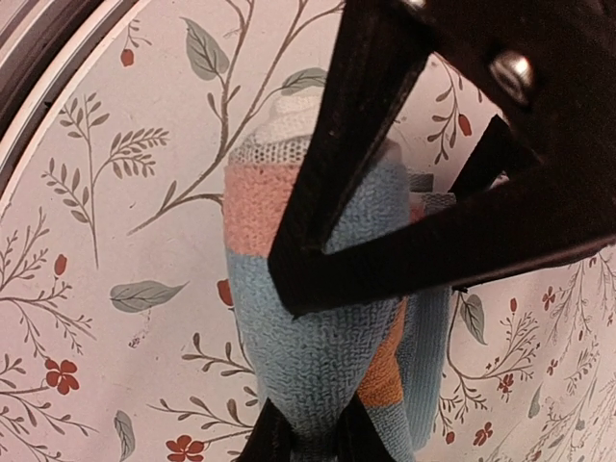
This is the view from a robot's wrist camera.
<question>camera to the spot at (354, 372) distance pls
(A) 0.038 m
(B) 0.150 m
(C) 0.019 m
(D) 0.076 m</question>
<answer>(D)</answer>
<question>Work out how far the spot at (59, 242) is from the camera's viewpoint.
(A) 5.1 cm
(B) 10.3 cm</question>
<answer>(B)</answer>
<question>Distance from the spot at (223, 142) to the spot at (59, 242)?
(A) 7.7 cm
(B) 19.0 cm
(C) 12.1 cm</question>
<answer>(A)</answer>
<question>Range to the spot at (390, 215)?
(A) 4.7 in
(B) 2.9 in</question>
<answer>(B)</answer>
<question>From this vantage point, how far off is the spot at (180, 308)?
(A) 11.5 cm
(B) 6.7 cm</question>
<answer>(A)</answer>
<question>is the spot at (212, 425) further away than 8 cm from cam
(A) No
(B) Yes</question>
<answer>(B)</answer>
